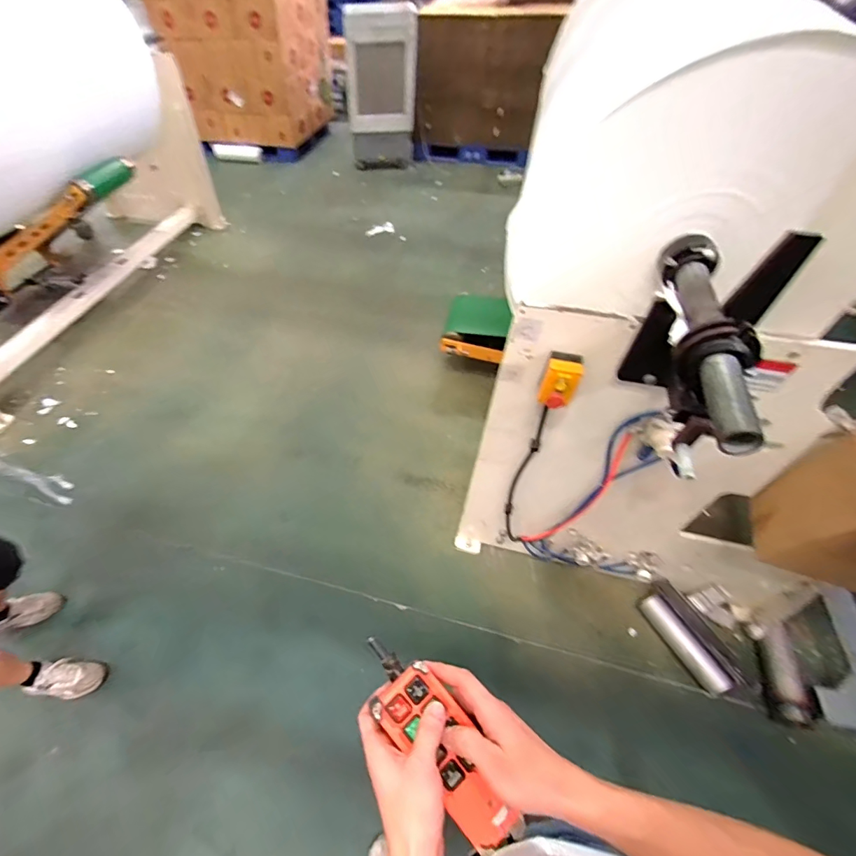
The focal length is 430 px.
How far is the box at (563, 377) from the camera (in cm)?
101.4
